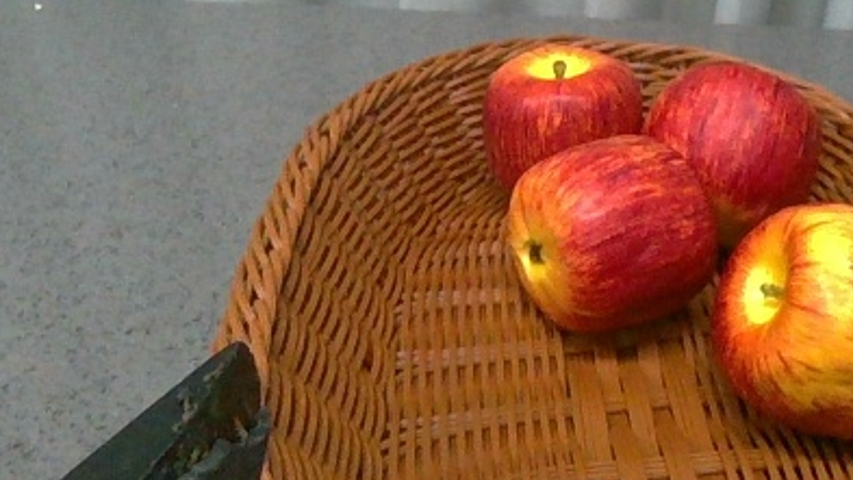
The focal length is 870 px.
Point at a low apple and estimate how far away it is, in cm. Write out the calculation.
Location: (556, 96)
Edge pixels: (485, 133), (631, 70)
Size in the image = sqrt((631 - 485)^2 + (133 - 70)^2) = 159 px
True size: about 6.5 cm
Distance from the camera = focal length * true size / size in the image = 870 * 6.5 / 159 = 35.6 cm
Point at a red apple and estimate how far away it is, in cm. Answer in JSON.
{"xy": [841, 307], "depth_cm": 23.6}
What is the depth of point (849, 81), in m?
0.562
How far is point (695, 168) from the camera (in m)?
0.315
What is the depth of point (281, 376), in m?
0.228
